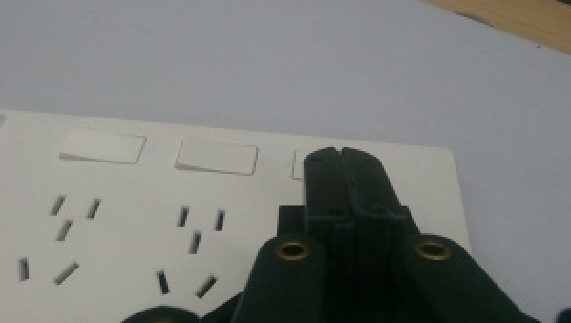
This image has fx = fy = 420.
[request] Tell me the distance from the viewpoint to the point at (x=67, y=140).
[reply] About 16cm.
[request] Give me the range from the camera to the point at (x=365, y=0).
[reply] About 26cm.
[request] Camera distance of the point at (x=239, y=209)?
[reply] About 14cm.
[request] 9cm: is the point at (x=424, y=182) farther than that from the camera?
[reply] Yes.
